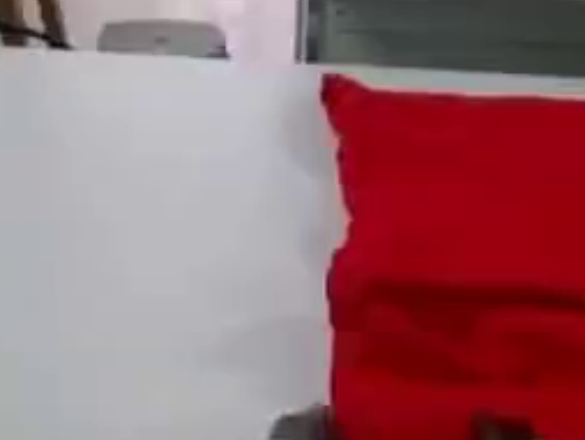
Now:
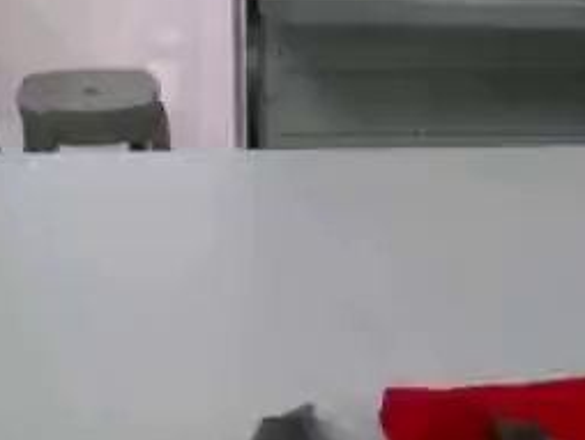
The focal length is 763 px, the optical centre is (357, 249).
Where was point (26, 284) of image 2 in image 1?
[144, 132]
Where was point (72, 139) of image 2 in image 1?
hidden
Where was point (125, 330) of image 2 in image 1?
[215, 162]
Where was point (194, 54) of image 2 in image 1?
[260, 14]
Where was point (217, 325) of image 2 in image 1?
[280, 165]
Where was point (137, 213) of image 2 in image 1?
[222, 96]
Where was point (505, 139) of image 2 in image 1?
hidden
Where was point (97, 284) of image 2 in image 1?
[195, 136]
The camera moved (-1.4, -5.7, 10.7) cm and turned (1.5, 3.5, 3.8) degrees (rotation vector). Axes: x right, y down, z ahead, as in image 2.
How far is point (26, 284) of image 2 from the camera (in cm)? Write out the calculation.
Same point in image 1: (144, 132)
Lens distortion: small
With the camera's turn undone = (144, 132) rotated by (-1.5, -3.5, -3.8) degrees = (87, 166)
Parallax in y = 166 - 284 = -118 px
Pixels from centre = 166 - 249 = -83 px
Depth = (focal length · move down - pixels from centre · move ahead) / parallax = (763 · (-5.7) - (-83) · 10.7) / (-118) = (-4349.1 - (-888.1)) / (-118) = -3461 / (-118) = 29.3 cm
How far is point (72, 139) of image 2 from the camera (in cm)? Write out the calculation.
Same point in image 1: hidden, so can't triangulate
Depth by eye ≈ 132.7 cm
